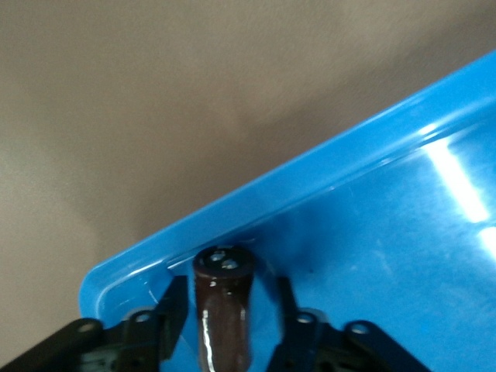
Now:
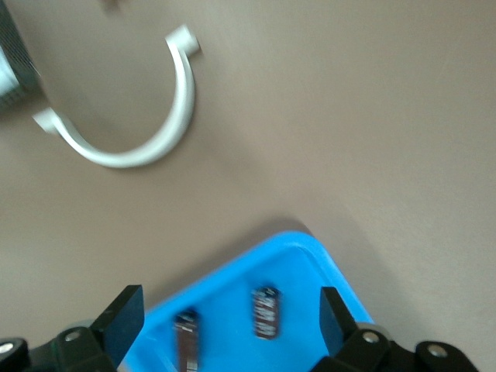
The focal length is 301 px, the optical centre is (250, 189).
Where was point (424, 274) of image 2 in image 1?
out of view
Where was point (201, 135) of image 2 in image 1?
out of view
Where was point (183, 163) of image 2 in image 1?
out of view
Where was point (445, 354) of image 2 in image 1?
on the gripper
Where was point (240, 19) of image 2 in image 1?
out of view
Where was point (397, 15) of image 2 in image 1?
out of view
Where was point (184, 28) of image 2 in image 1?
out of view
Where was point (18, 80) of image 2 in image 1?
out of view
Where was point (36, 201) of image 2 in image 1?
out of view
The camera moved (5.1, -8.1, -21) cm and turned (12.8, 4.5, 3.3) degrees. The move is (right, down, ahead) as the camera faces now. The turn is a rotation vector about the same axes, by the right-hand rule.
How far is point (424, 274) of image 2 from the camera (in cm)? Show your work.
In image 1: out of view, so can't triangulate
Depth by eye ≈ 31.1 cm
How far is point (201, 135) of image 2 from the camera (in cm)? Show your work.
In image 1: out of view, so can't triangulate
Depth by eye ≈ 33.1 cm
